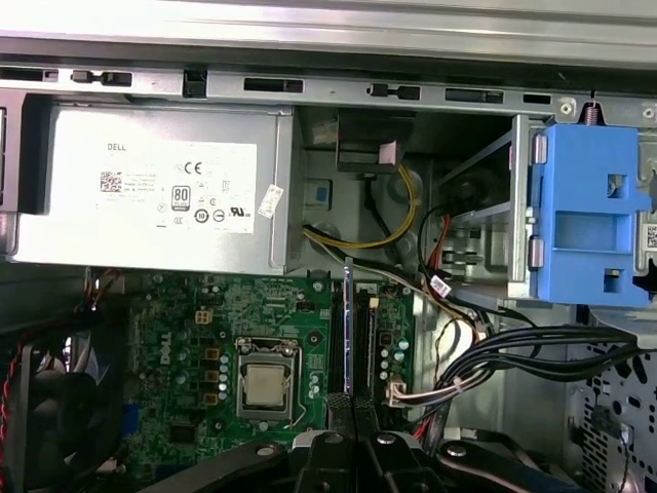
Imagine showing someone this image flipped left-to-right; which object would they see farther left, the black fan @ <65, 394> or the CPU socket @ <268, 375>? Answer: The CPU socket
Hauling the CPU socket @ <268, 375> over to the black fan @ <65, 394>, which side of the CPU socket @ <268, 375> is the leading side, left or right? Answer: Left
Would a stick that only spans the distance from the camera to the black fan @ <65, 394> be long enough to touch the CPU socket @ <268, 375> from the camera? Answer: No
